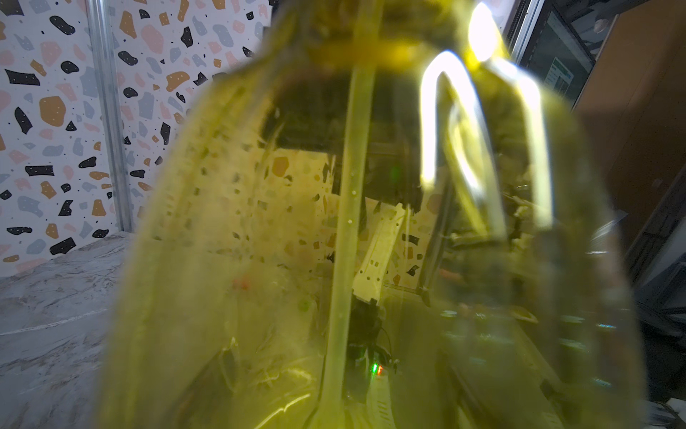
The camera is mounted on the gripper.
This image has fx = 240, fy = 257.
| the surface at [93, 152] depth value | 66.3 cm |
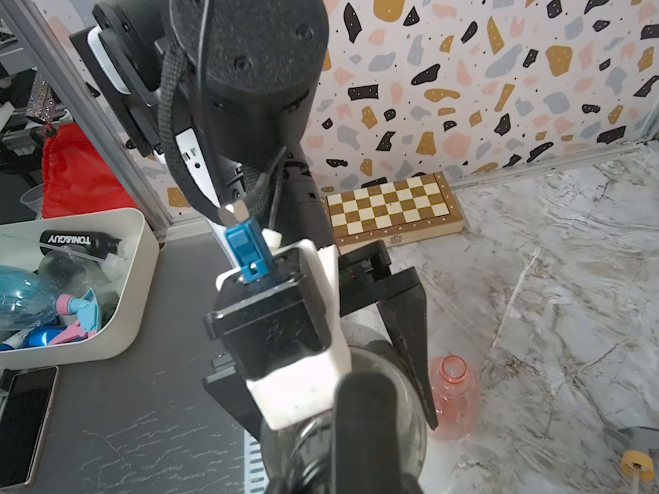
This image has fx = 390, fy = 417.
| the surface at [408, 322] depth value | 19.2 cm |
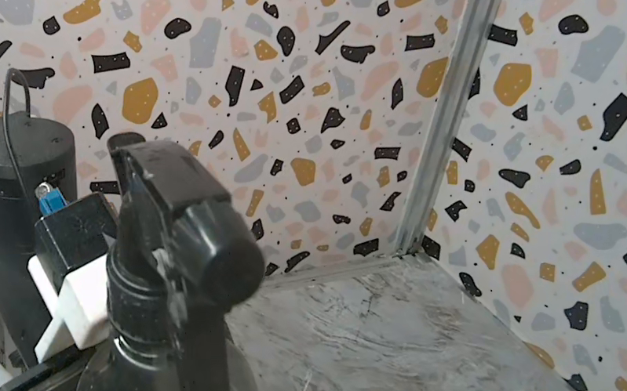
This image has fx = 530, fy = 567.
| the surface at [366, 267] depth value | 102.5 cm |
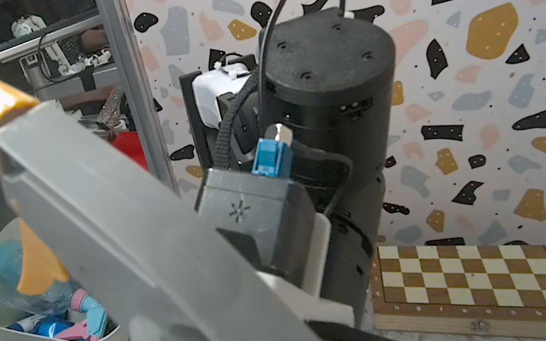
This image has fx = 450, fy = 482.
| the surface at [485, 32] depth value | 63.2 cm |
